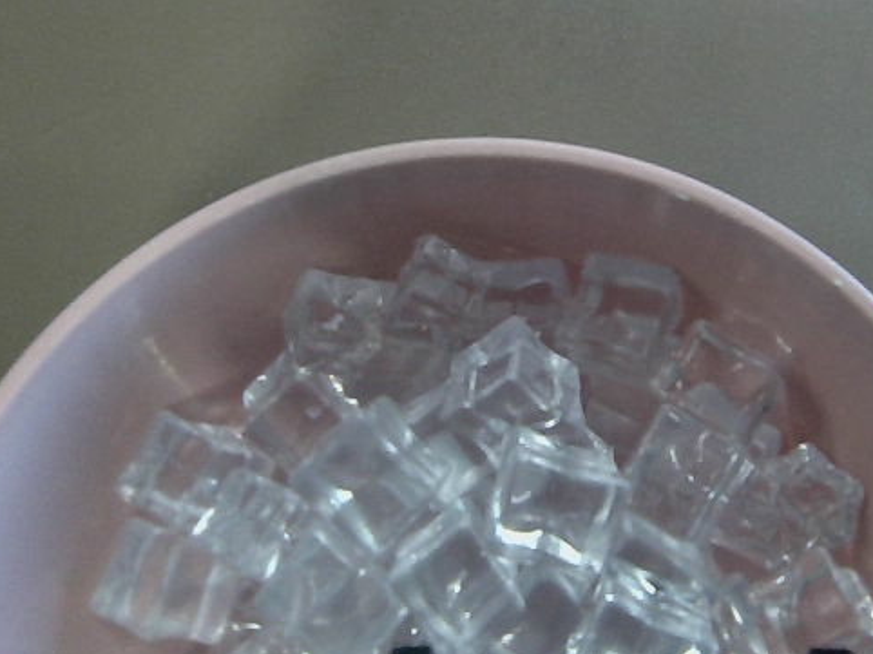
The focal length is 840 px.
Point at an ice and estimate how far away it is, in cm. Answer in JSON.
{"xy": [165, 587], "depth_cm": 19.0}
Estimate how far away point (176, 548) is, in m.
0.19
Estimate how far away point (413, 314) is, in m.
0.20
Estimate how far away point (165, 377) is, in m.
0.18
